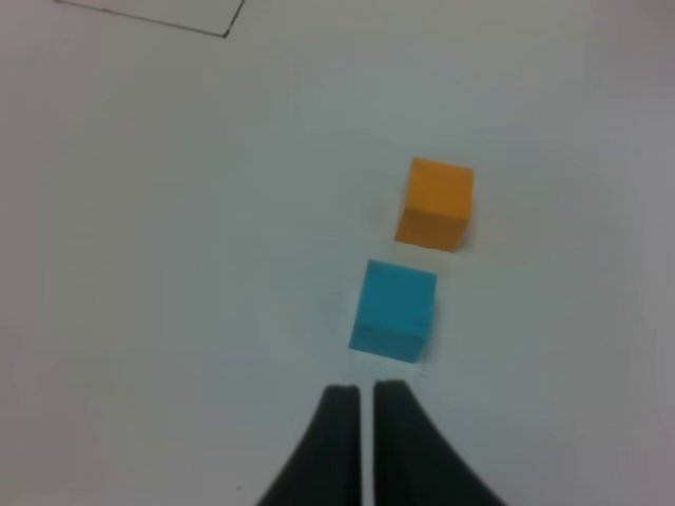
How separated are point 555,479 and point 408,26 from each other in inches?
14.84

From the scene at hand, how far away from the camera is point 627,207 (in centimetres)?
44.9

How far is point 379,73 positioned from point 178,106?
0.521 feet

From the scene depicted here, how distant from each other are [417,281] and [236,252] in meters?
0.117

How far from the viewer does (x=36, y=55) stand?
1.579 ft

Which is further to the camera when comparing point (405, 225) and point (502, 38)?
point (502, 38)

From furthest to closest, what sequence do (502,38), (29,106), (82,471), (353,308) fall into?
(502,38) → (29,106) → (353,308) → (82,471)

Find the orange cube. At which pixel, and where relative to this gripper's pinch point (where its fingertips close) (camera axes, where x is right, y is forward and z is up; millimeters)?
(437, 203), offset (57, 265, 63)

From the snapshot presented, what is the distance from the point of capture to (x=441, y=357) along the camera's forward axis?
1.221 feet

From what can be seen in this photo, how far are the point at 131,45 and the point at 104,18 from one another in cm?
4.2

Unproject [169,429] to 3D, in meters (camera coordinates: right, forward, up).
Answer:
(-0.086, 0.333, -0.090)

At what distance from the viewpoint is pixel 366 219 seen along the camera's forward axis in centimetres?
42.3

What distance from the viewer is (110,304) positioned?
14.57 inches

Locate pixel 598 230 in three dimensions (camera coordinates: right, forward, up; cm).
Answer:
(17.9, 43.6, 1.8)

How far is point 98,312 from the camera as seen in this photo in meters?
0.366

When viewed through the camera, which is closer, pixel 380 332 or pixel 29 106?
pixel 380 332

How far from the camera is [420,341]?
34.6 cm

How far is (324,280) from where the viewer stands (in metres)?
0.393

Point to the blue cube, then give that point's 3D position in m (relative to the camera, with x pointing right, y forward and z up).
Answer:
(394, 310), at (0.033, 0.347, -0.029)
